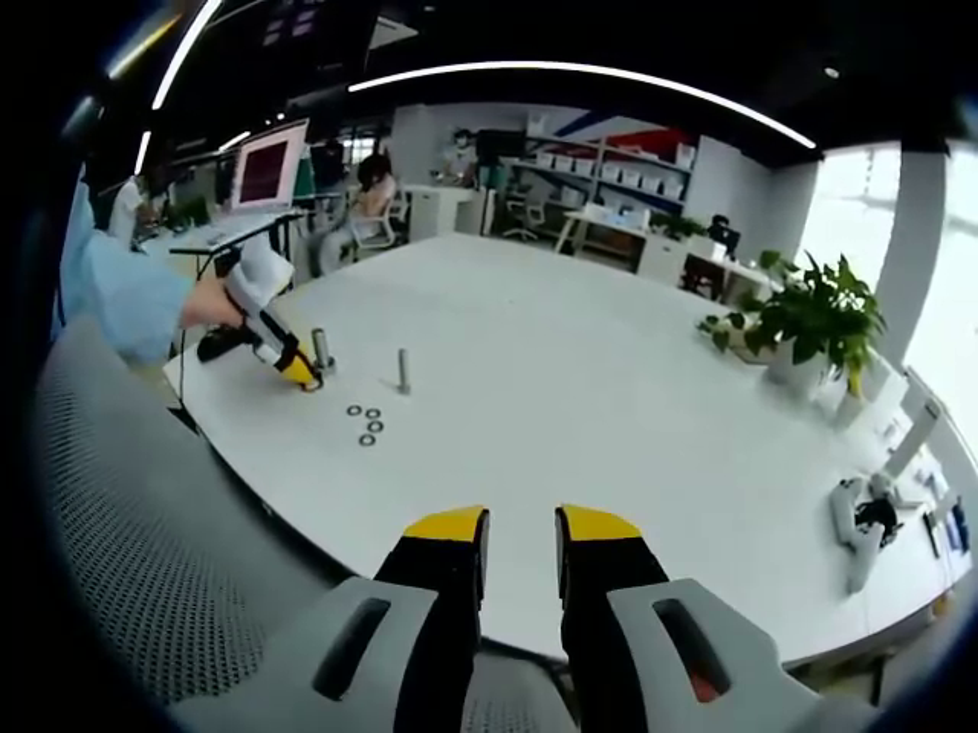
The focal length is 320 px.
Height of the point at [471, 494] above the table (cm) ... 0.0
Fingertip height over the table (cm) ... 15.7
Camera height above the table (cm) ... 27.1
